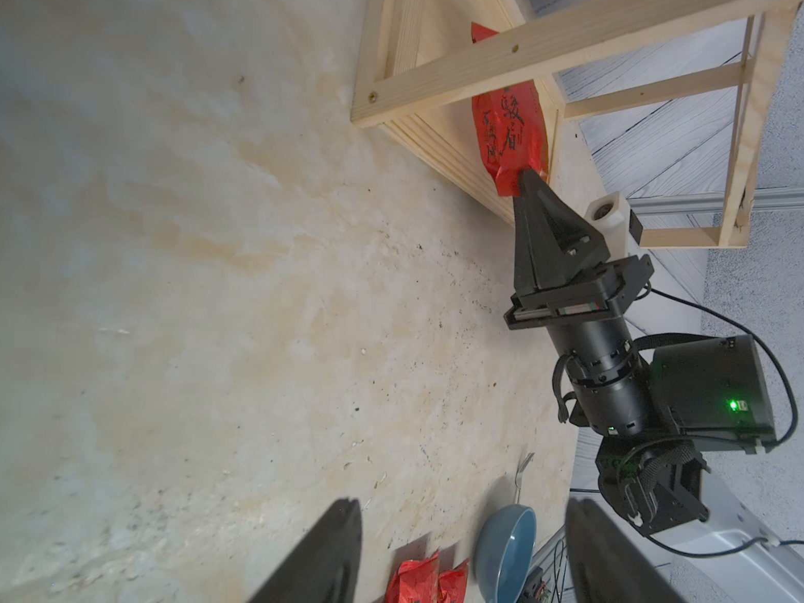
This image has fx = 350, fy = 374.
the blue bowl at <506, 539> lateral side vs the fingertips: Right.
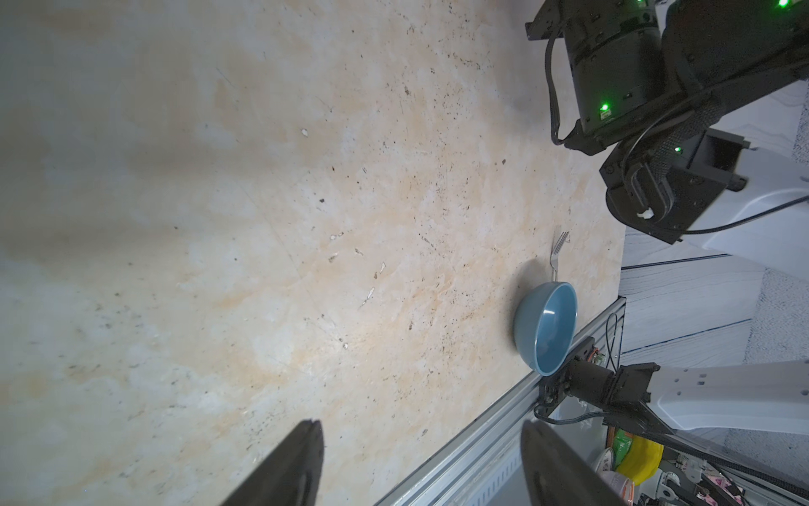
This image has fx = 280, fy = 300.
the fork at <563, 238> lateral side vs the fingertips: Right.
